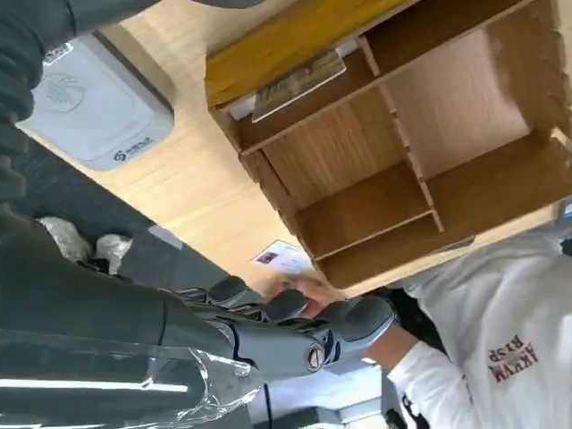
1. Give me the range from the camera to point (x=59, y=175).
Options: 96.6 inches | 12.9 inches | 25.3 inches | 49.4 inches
49.4 inches
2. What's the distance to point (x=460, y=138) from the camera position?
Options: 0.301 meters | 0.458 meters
0.301 meters
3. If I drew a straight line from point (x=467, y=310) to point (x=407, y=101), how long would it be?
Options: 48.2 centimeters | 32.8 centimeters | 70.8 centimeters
70.8 centimeters
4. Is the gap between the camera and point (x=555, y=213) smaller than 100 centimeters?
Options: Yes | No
Yes
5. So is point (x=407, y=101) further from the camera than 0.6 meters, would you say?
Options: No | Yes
No
